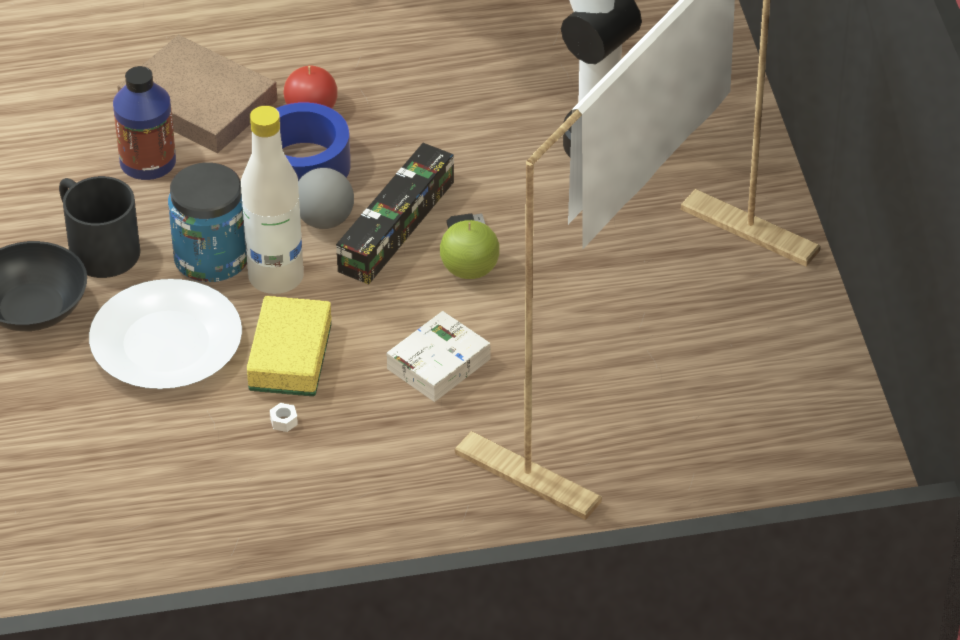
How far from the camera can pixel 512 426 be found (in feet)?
11.128

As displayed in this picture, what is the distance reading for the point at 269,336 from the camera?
11.278ft

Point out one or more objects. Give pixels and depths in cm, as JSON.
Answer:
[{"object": "plate", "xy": [165, 333], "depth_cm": 348.3}, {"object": "bottle", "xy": [271, 209], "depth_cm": 344.0}]

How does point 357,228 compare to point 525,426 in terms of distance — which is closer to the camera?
point 525,426

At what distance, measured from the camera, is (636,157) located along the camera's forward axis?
10.540ft

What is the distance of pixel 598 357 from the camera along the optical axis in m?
3.460

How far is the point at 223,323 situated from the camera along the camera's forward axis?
3482 millimetres

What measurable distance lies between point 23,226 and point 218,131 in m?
0.244

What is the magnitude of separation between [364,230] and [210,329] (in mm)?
200

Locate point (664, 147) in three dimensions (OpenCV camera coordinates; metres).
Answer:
(0.184, -0.172, 3.264)

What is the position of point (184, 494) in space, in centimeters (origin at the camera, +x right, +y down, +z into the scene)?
(-30.0, 17.7, 332.9)

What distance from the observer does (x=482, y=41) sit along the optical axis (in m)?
3.817

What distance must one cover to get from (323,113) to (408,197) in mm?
164

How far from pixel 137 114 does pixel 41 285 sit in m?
0.219

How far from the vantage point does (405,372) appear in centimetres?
342.5

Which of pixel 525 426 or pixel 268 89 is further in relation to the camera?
pixel 268 89

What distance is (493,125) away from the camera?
12.189ft
